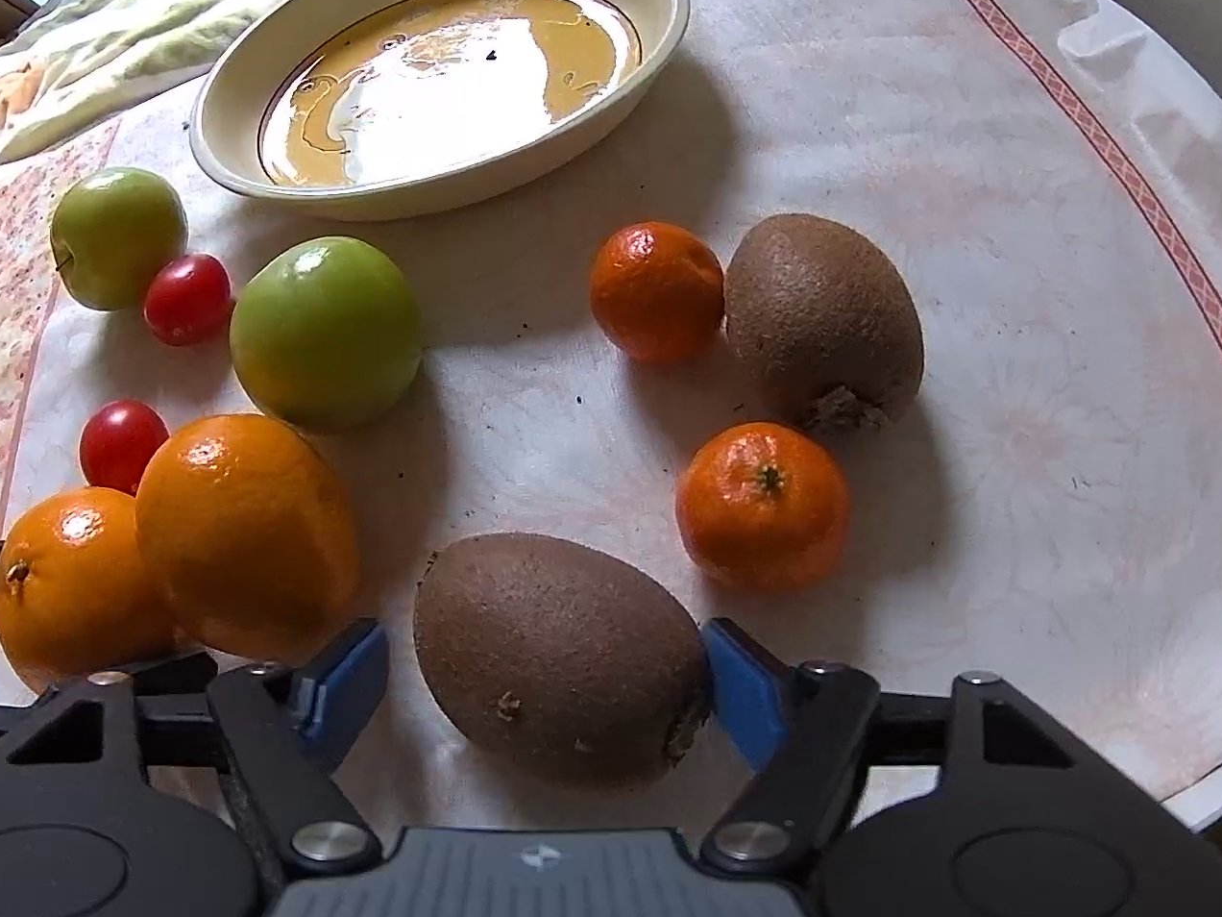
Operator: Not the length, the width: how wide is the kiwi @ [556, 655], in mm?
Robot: 45
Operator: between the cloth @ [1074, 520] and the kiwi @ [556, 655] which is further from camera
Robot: cloth
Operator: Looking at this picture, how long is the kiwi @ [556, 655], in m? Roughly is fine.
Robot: 0.06
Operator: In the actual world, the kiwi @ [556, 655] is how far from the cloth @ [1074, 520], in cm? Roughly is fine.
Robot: 14
